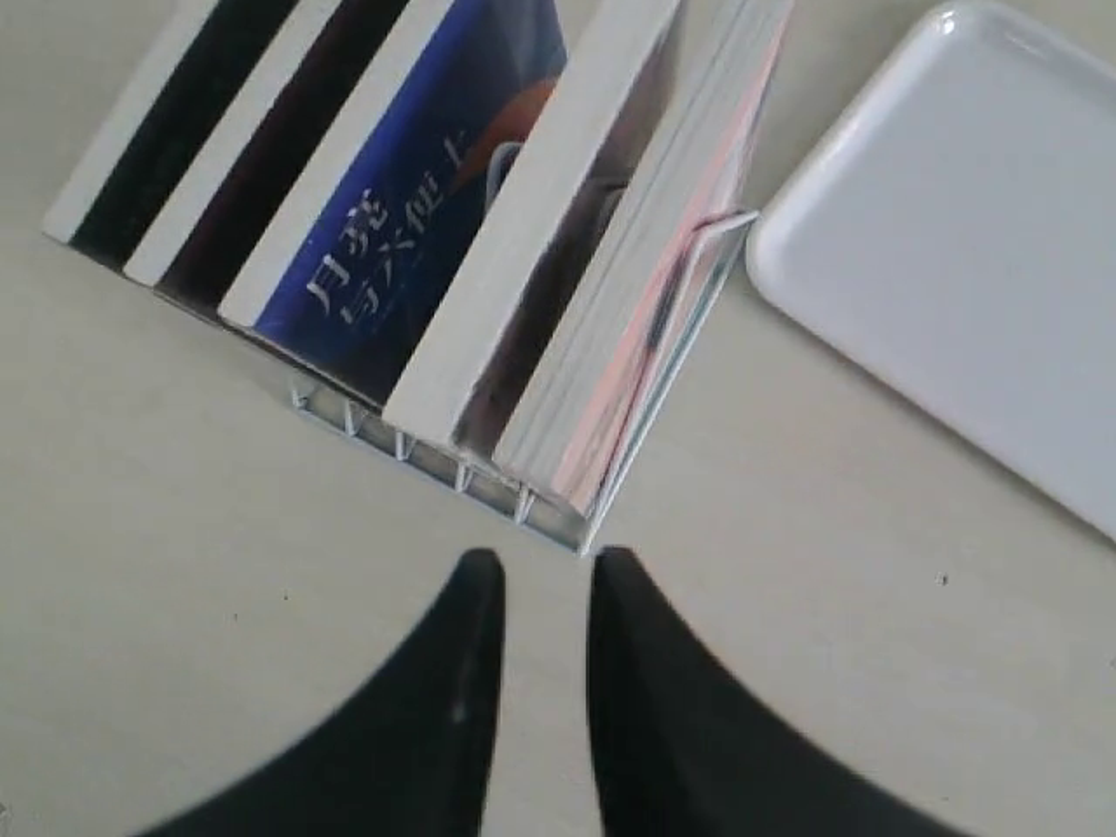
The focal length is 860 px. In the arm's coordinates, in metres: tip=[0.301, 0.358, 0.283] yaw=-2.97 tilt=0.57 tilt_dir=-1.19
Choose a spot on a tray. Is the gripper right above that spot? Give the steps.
Tray: pixel (977, 229)
Spot straight below the gripper: (622, 575)
Gap right in the image: about 0.171 m
Gap up in the image: about 0.166 m
Image right, in the arm's axes = (cos(yaw), sin(yaw)) = (cos(-2.97), sin(-2.97)) = (-0.985, -0.171)
Image up, in the arm's axes = (-sin(yaw), cos(yaw)) = (0.171, -0.985)
Move = gap right * image right + gap up * image up = 0.171 * (-0.985, -0.171) + 0.166 * (0.171, -0.985) = (-0.140, -0.193) m
New position = tip + move = (0.301, 0.358) + (-0.140, -0.193) = (0.161, 0.165) m
Length of the move = sqrt((-0.140)^2 + (-0.193)^2) = 0.238 m
Lined up (within 0.02 m)? 0.238 >= 0.02, so no
